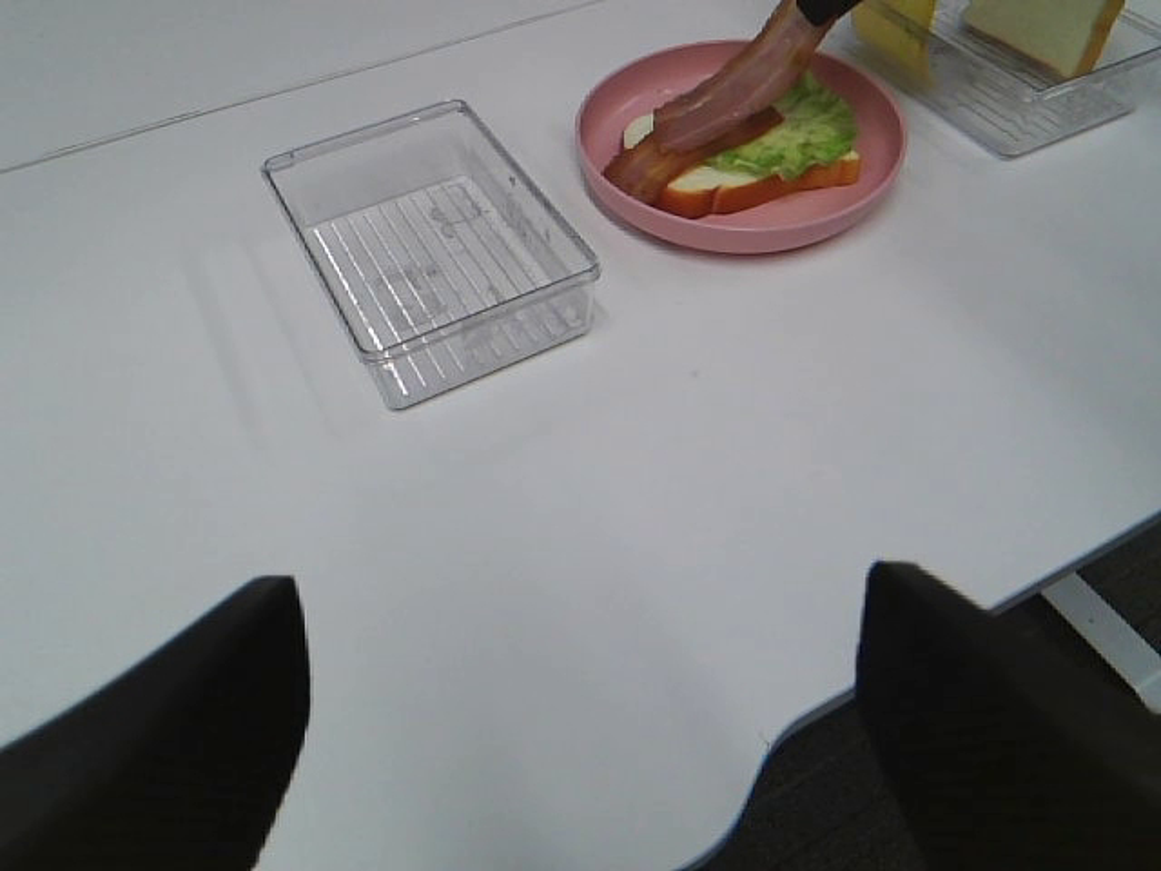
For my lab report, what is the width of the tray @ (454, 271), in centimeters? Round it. 14 cm
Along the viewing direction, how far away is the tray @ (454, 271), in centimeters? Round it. 54 cm
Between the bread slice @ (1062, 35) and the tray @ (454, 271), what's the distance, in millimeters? 455 mm
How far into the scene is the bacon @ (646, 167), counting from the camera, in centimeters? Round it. 56 cm
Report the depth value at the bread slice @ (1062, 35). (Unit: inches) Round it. 25 in
